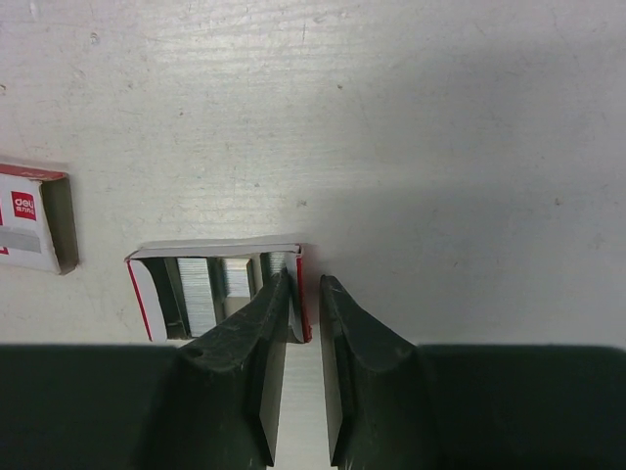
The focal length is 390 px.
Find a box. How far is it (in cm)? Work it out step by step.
Position in the image: (37, 232)
Endpoints: (39, 169), (39, 268)
Apparent span = 268 - 169 = 99 px
Physical span ≈ 3.8 cm
Distance from the camera = focal length * physical span / apparent span = 390 * 3.8 / 99 = 15.0 cm
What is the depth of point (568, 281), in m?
0.135
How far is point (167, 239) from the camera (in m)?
0.149
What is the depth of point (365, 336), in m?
0.085
